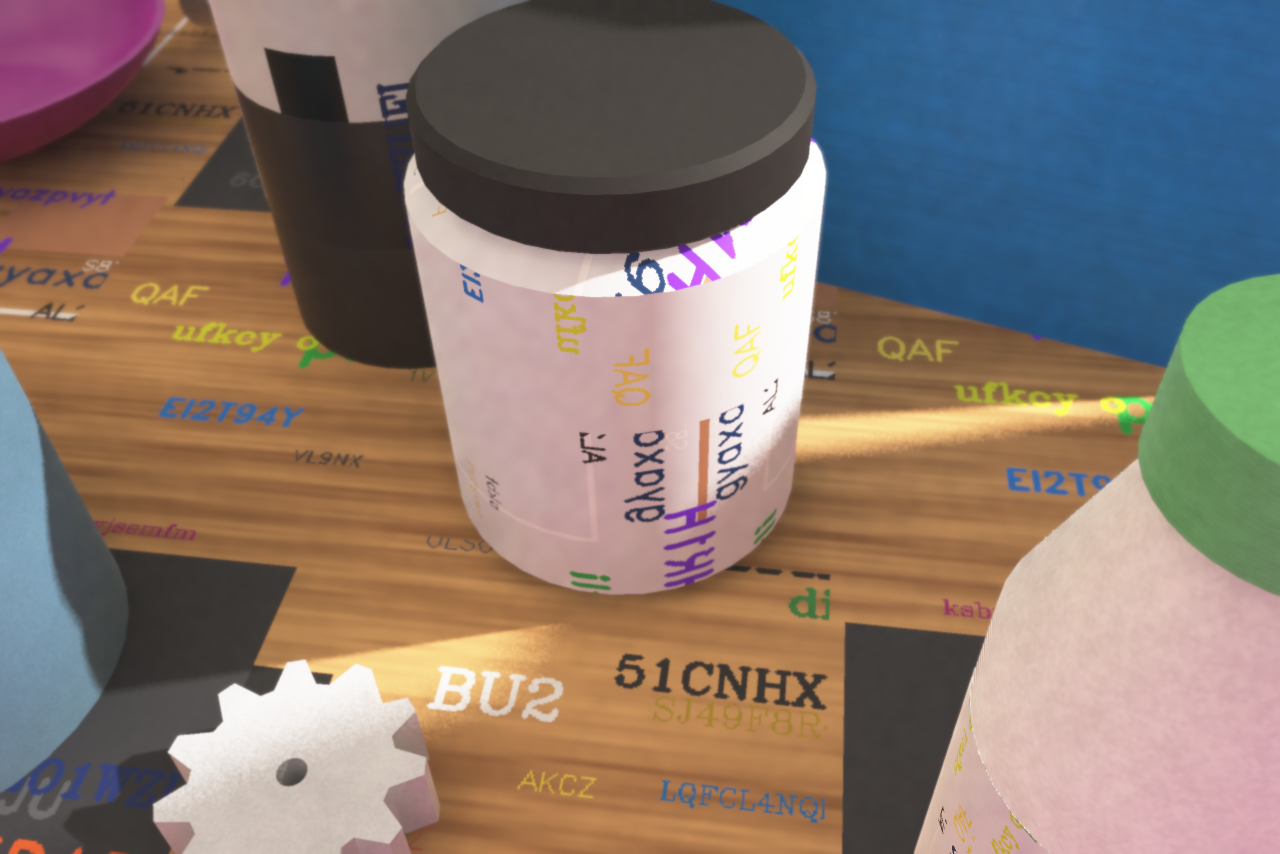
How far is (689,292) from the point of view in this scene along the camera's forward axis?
0.639 ft

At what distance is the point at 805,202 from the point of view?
20.8 centimetres

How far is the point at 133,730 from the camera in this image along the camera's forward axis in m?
0.23

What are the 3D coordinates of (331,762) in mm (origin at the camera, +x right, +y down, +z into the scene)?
(-57, 62, 209)

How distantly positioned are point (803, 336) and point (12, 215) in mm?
282

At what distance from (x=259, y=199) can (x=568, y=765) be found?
23.5 cm

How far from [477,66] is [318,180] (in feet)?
0.26

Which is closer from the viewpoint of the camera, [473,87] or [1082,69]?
[473,87]

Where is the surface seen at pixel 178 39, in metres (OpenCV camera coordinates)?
(-0.187, -0.157, 0.462)

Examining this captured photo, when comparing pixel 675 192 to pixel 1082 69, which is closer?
pixel 675 192

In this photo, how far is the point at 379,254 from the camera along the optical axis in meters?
0.29

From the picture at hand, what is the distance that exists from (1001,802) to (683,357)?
0.322 ft

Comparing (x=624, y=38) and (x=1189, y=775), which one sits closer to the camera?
(x=1189, y=775)

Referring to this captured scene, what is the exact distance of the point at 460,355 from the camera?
0.22 m

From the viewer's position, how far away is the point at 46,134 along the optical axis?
1.232 ft

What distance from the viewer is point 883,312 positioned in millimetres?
328

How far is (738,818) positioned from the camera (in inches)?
8.61
